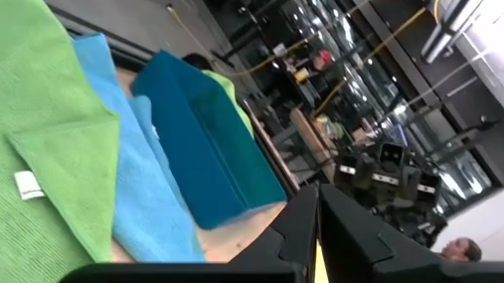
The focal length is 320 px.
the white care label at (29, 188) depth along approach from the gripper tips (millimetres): 105
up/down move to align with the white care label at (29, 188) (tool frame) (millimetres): down: 52
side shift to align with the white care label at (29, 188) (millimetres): left: 193
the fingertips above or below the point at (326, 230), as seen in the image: above
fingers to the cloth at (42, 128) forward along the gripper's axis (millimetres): 148
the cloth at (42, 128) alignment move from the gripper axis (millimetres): left: 207; down: 21
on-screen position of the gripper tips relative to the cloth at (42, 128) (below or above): below
